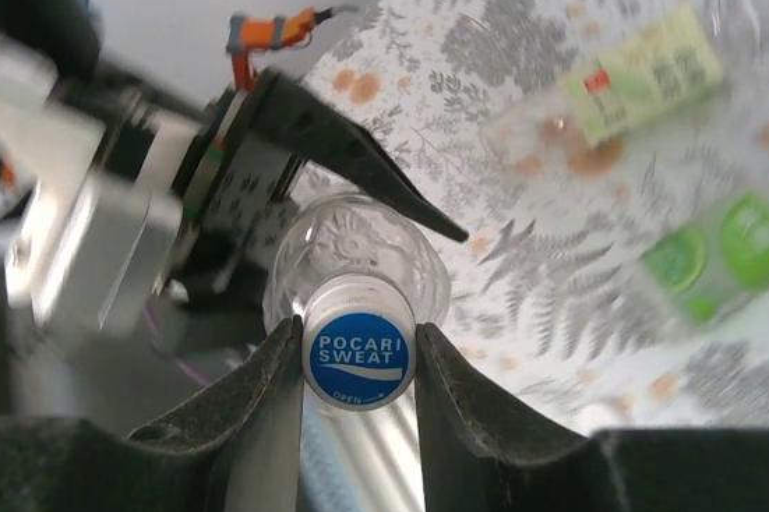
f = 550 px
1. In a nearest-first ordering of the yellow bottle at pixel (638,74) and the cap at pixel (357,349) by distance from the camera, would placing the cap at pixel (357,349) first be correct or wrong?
Correct.
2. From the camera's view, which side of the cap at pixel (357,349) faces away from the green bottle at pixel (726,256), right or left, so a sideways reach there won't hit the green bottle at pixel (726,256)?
Left.
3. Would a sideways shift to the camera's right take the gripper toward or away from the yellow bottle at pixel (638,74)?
Toward.
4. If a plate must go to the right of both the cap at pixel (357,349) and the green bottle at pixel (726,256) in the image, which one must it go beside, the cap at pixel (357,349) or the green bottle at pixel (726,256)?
The green bottle.
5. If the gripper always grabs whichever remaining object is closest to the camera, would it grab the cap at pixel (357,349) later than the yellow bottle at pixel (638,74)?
No.
